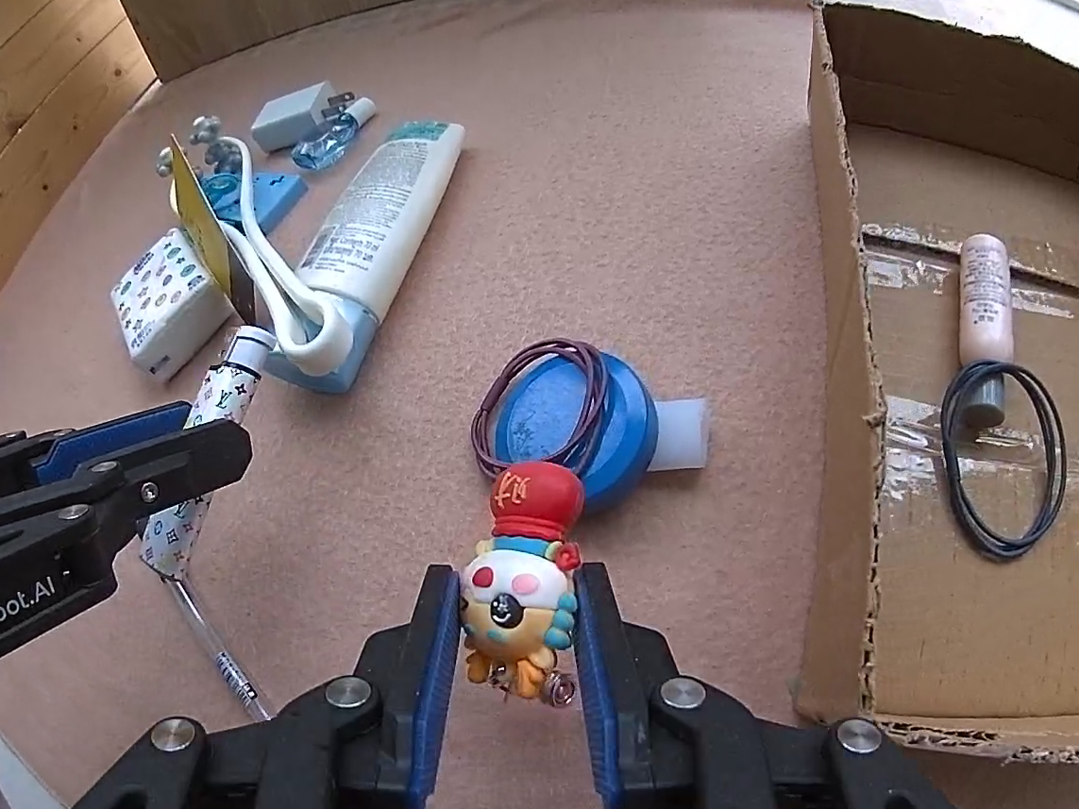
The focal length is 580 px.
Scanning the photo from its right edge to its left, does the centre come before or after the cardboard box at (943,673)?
After.
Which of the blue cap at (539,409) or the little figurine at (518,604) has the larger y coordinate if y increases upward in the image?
The blue cap.
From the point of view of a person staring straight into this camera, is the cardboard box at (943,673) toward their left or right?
Left.
